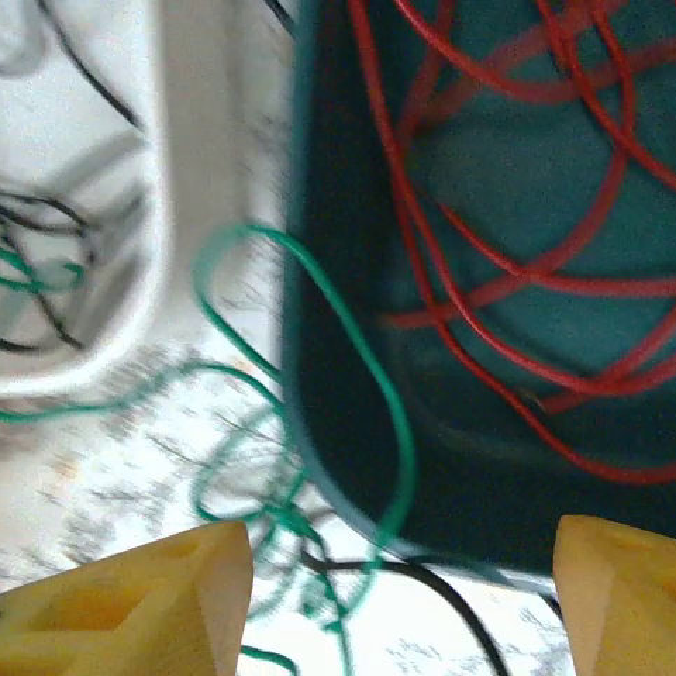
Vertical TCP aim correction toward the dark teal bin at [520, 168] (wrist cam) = Up.
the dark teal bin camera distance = 18.2 centimeters.
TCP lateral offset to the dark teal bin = 4.1 centimeters right.
